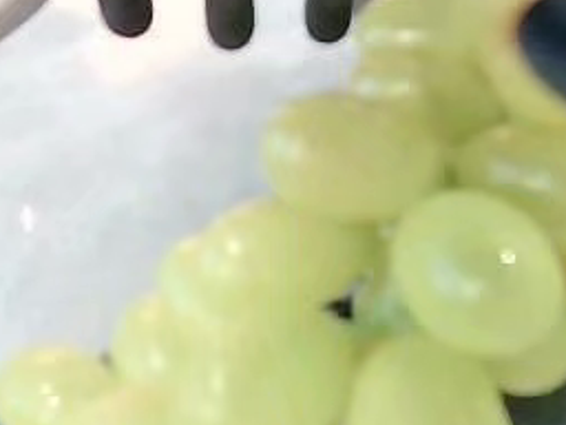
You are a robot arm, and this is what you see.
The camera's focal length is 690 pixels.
The image puts point (x=551, y=240) at a depth of 11.4 centimetres.
The estimated depth of point (x=348, y=109) from the camera is 11.9 centimetres.
In camera coordinates, point (x=430, y=189) has a depth of 12.1 centimetres.
Seen from the camera, point (x=275, y=129) lies at a depth of 11.8 centimetres.
Relative to the camera, point (x=374, y=304) sits at a depth of 12.2 centimetres.
distance from point (x=315, y=397) to point (x=275, y=129) is roughly 4.5 centimetres
